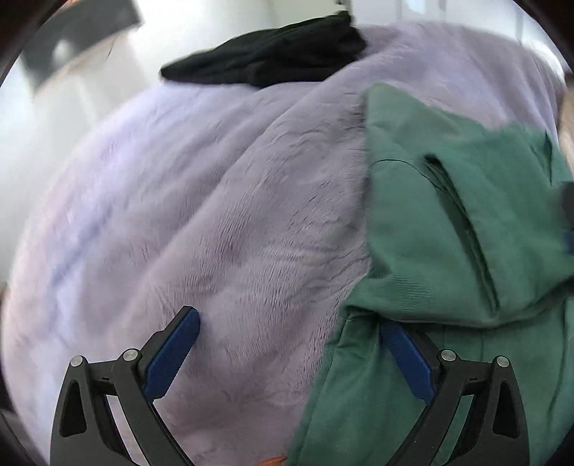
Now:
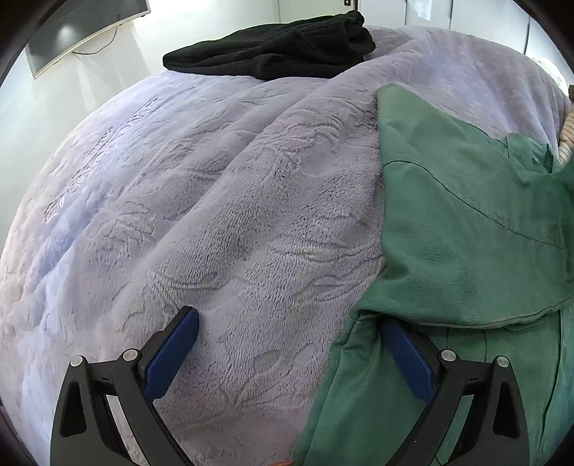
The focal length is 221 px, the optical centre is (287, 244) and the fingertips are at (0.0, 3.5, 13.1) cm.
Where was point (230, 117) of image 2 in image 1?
[225, 128]
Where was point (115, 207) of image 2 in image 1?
[121, 220]
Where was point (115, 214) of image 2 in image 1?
[121, 226]
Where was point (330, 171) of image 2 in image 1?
[318, 177]
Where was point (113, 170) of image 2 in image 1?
[118, 184]
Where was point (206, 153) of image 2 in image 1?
[203, 165]
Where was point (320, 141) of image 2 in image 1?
[308, 148]
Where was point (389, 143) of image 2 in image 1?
[375, 143]
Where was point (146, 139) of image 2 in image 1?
[147, 153]
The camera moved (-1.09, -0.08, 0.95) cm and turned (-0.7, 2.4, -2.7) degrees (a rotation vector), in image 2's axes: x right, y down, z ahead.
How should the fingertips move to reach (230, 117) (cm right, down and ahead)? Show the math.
Same point in image 1: (225, 128)
Lens distortion: too large to triangulate
Depth ≈ 18.0 cm
Right of the camera ≈ -5.4 cm
Down from the camera ≈ -12.1 cm
Offset = (right, down, depth) - fingertips = (-5.4, -12.1, 18.0) - (0.0, 3.5, 13.1) = (-5.4, -15.6, 4.9) cm
Is that point where the fingertips would close? no
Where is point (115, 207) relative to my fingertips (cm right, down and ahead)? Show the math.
Same point in image 1: (121, 220)
Lens distortion: too large to triangulate
Depth ≈ 14.4 cm
Right of the camera ≈ -14.6 cm
Down from the camera ≈ -3.2 cm
Offset = (right, down, depth) - fingertips = (-14.6, -3.2, 14.4) - (0.0, 3.5, 13.1) = (-14.6, -6.7, 1.3) cm
Is that point where the fingertips would close? no
